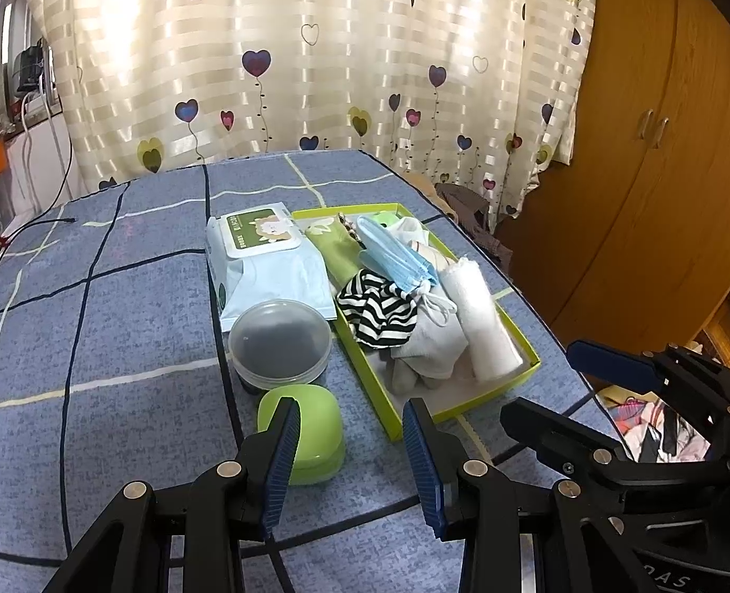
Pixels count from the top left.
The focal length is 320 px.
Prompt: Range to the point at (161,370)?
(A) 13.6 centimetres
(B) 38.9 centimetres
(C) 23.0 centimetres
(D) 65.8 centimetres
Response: (C) 23.0 centimetres

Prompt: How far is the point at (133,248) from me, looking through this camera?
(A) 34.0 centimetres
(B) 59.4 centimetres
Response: (A) 34.0 centimetres

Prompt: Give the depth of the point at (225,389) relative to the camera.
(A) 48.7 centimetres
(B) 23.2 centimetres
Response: (B) 23.2 centimetres

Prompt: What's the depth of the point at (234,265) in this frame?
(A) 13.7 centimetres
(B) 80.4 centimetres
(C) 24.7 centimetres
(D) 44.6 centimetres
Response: (C) 24.7 centimetres

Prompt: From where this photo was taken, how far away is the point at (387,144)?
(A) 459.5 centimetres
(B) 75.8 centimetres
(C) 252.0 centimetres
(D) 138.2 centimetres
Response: (B) 75.8 centimetres

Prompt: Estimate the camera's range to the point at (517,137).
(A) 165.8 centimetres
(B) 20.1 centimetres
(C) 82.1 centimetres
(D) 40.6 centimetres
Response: (C) 82.1 centimetres

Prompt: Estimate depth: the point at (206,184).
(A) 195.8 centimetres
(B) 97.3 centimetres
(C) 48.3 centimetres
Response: (C) 48.3 centimetres

